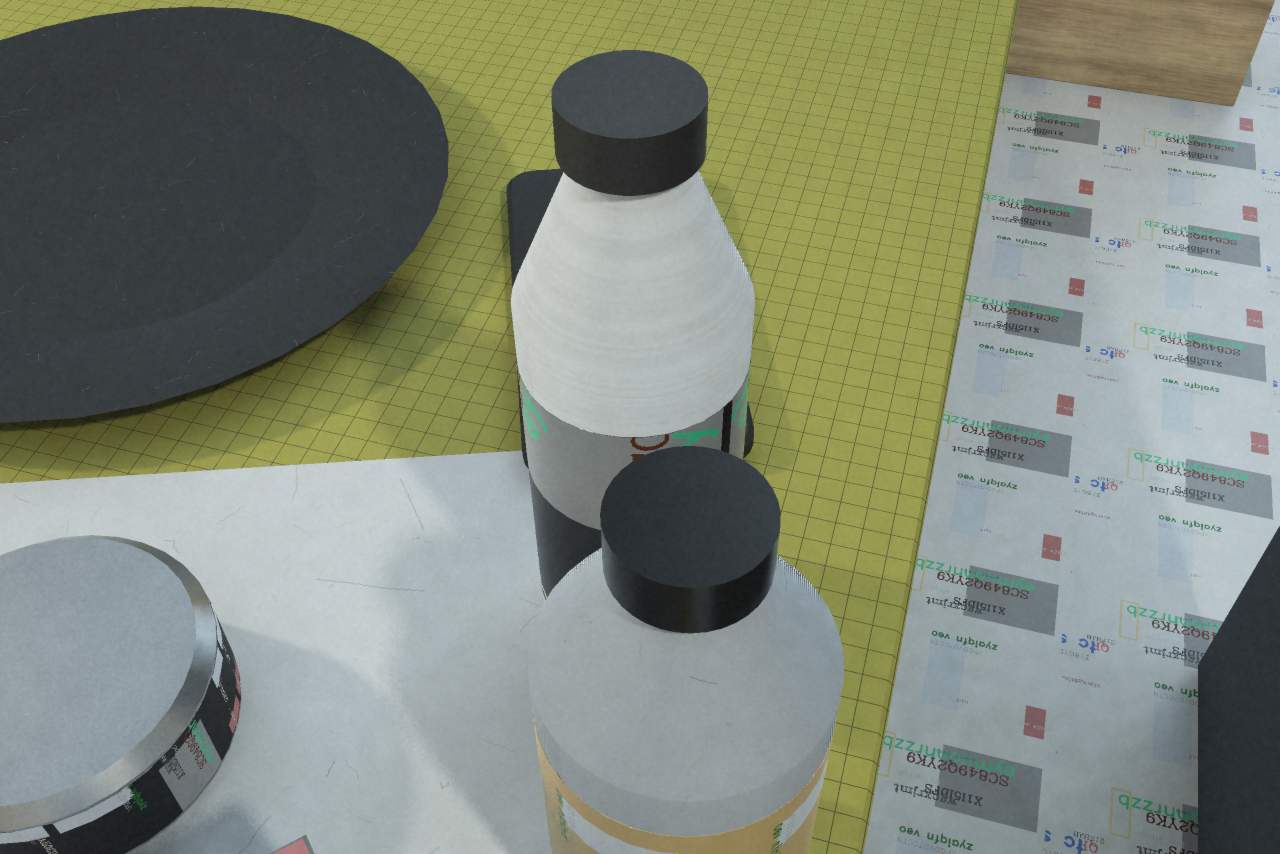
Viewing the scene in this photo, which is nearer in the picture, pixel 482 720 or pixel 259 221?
pixel 482 720

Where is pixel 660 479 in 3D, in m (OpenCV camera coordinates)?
(0.003, 0.009, 0.218)

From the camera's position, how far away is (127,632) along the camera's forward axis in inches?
12.75

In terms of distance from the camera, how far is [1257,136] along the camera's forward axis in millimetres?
2064

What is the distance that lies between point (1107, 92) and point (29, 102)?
1.969 meters

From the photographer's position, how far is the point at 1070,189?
1975 millimetres

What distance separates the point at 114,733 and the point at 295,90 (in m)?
0.314

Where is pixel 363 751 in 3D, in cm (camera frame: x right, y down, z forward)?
(-7.3, 8.6, 34.0)

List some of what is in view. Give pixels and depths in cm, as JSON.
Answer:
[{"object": "bottle", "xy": [684, 672], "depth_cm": 21.8}]

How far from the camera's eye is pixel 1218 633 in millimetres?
1352

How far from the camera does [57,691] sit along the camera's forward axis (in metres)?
0.313

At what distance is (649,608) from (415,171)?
1.040 feet

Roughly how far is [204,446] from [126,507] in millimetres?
31

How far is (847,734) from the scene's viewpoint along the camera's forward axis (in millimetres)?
343

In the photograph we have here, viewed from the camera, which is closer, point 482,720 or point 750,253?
point 482,720

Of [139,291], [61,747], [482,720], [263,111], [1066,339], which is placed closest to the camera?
[61,747]

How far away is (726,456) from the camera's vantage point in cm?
22.2

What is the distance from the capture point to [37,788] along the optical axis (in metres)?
0.295
